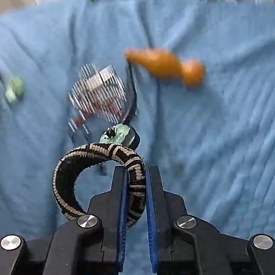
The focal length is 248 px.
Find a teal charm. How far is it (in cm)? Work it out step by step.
Position in the image: (121, 133)
Opposite edges: (104, 132), (140, 138)
Size in pixels = √((140 − 104)² + (138 − 132)²) = 36 px
Physical size ≈ 2.2 cm
Depth = focal length × physical size ÷ size in pixels = 248 × 2.2 ÷ 36 = 15.2 cm
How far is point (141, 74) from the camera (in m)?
0.275
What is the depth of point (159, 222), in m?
0.079
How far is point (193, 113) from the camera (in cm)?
25.0
